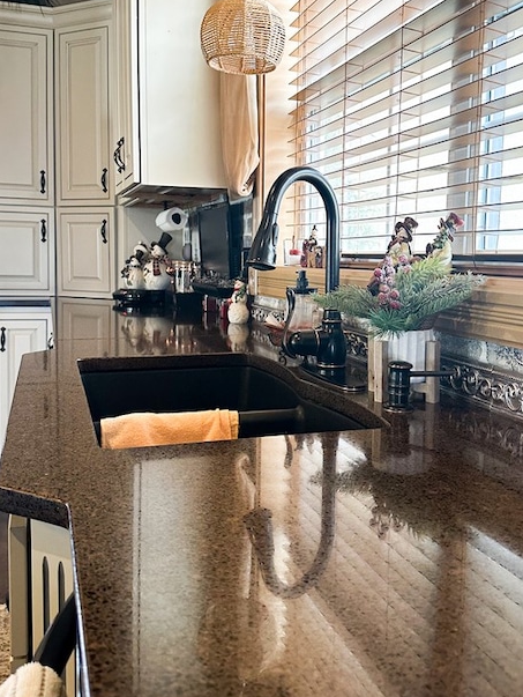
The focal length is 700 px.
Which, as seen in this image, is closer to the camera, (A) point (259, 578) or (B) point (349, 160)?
(A) point (259, 578)

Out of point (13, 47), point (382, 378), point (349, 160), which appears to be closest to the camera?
point (382, 378)

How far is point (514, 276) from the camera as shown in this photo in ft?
3.98

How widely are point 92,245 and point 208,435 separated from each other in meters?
2.65

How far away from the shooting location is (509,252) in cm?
128

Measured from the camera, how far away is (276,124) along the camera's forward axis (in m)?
2.42

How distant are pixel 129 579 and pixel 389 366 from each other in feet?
2.34

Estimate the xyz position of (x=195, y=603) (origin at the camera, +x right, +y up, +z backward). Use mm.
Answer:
(-46, -178, -503)

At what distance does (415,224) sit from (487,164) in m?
0.20

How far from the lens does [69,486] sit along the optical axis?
30.4 inches

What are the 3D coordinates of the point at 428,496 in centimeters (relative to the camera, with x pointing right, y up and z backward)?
(18, -15, -74)

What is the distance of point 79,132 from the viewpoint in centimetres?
371

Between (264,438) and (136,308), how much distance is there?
2288 mm

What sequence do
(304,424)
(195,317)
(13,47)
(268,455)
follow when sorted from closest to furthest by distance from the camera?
(268,455), (304,424), (195,317), (13,47)

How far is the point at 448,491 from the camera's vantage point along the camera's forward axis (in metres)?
0.76

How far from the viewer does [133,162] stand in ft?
8.53

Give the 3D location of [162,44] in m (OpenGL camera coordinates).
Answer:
(-0.36, 1.11, -2.53)

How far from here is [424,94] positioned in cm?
159

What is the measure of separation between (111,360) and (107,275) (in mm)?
2179

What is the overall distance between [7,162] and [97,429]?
2.69 m

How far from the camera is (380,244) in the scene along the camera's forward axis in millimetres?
1916

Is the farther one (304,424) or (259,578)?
(304,424)

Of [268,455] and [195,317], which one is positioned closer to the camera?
[268,455]
